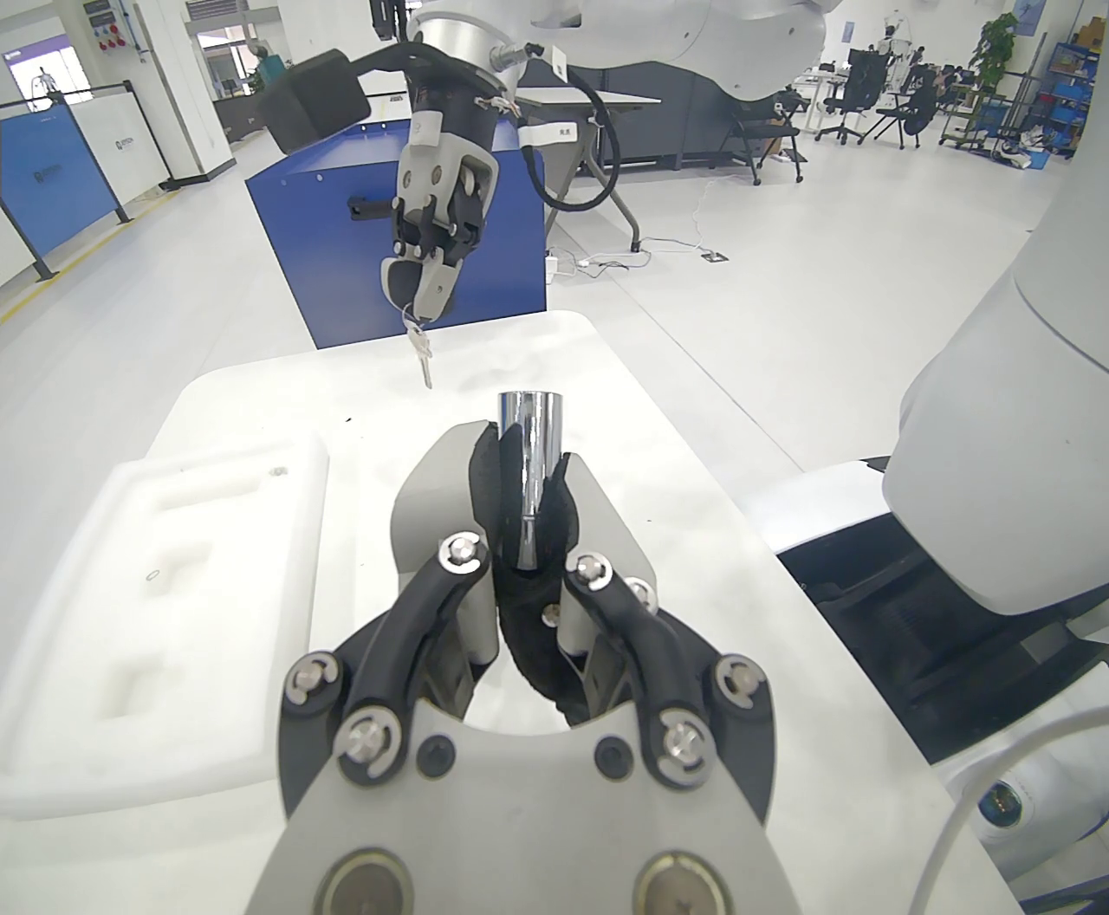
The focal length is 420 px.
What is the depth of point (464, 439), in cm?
11.6
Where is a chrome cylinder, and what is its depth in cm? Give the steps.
Position in the image: (529, 418)
Endpoints: (530, 392), (530, 569)
Size in the image = 569 − 392 = 177 px
Actual size ≈ 5.1 cm
Distance = focal length × actual size ÷ size in the image = 420 × 5.1 ÷ 177 = 12.1 cm
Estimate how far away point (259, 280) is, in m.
2.44
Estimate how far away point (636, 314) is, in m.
1.98
